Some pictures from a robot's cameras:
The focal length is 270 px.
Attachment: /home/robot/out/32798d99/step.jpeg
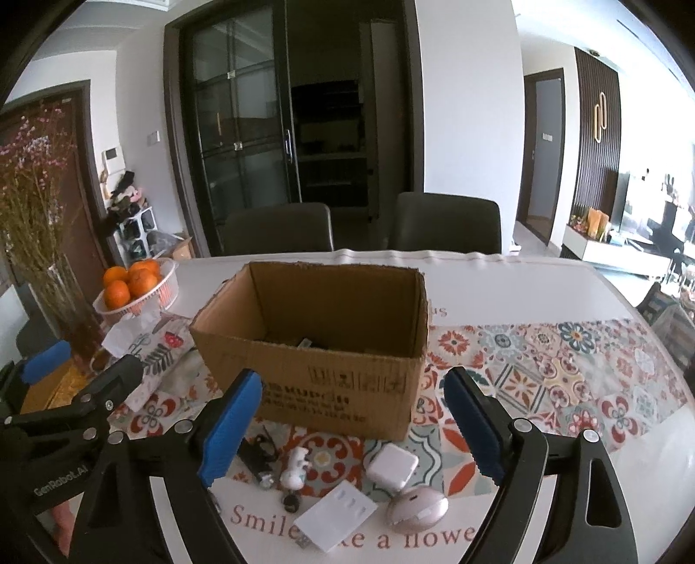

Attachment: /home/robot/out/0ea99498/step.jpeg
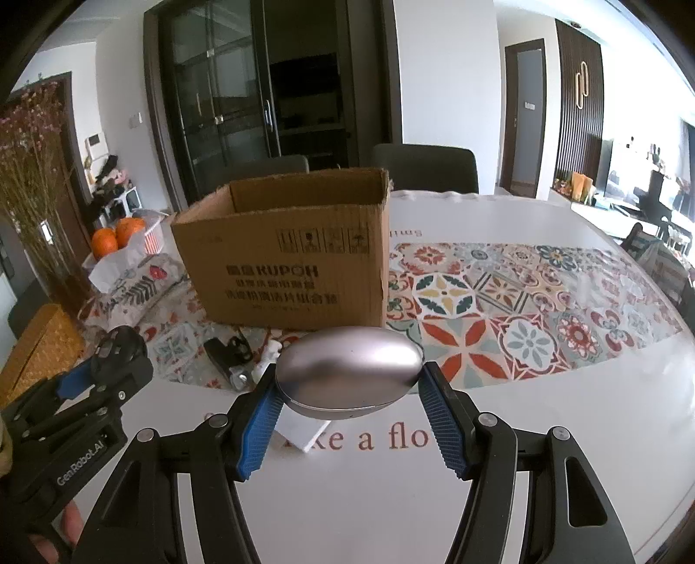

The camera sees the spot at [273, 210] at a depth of 21.0 centimetres.
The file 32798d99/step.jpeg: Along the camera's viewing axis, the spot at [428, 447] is 27.0 centimetres out.
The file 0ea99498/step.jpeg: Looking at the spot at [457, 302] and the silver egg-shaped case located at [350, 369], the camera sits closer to the silver egg-shaped case located at [350, 369].
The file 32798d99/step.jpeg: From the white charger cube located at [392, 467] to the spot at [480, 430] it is 20.0 centimetres.
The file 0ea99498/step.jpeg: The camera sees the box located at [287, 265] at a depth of 24.6 centimetres.
